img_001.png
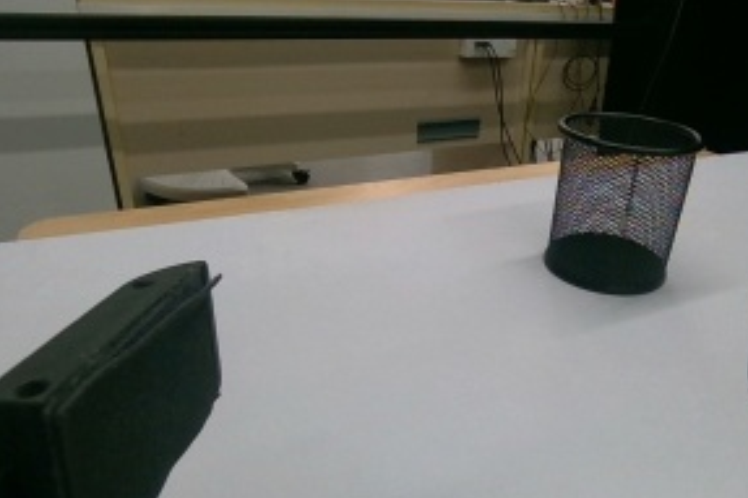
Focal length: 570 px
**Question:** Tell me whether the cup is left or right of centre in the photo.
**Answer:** right

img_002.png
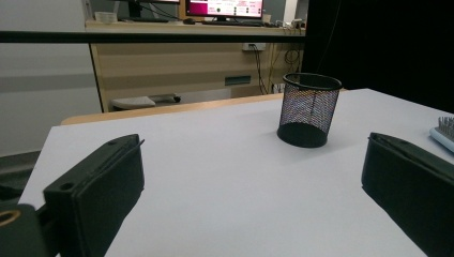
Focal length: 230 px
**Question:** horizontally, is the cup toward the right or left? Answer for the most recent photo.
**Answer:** right

